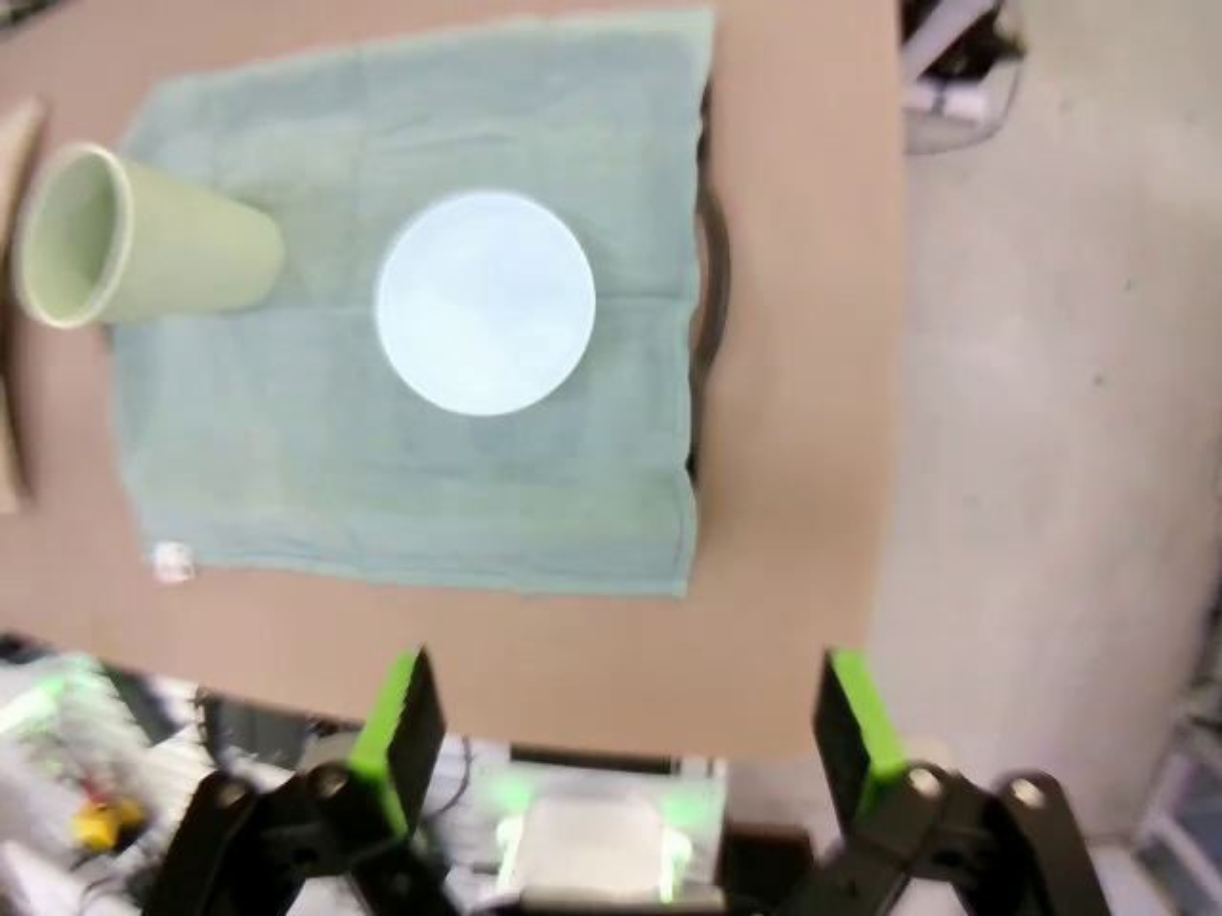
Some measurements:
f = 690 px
gripper aperture needed for the blue bowl at pixel [484, 300], in millimetres? 115 mm
For this image, determine the depth of the blue bowl at pixel [484, 300]. In millimetres, please. 338 mm
